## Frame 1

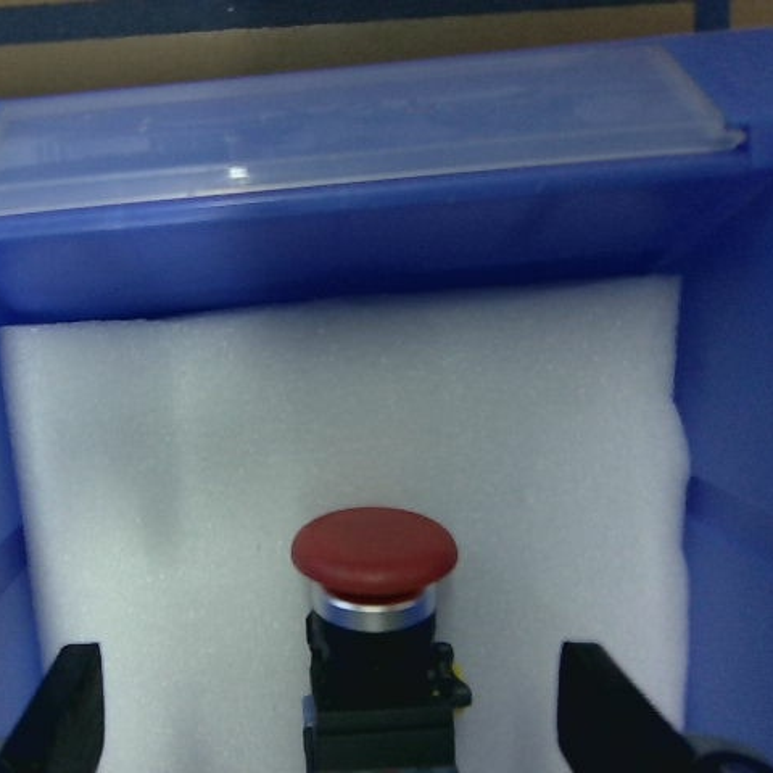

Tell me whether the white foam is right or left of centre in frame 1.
Right
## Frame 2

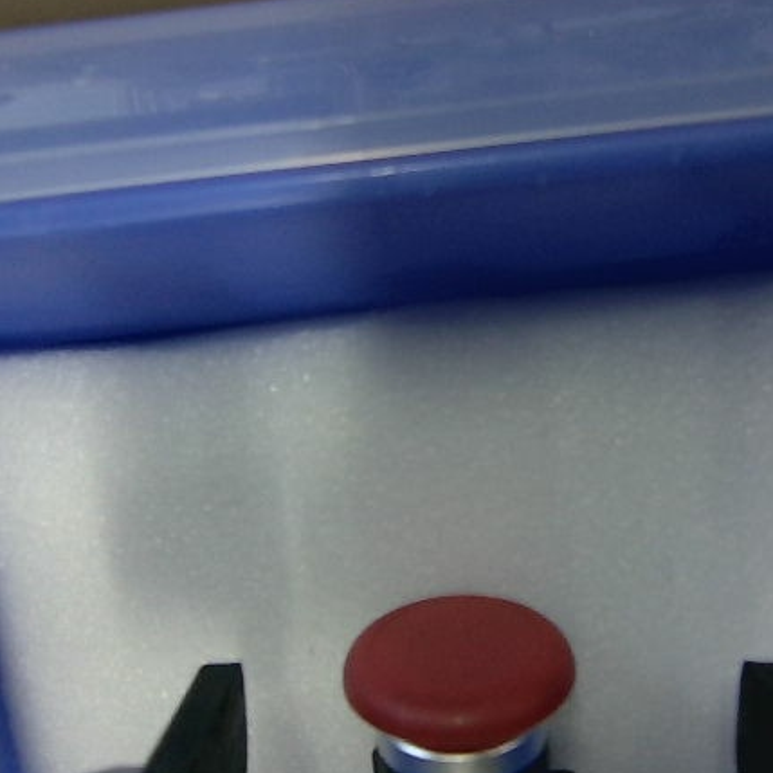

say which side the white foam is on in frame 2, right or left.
Right
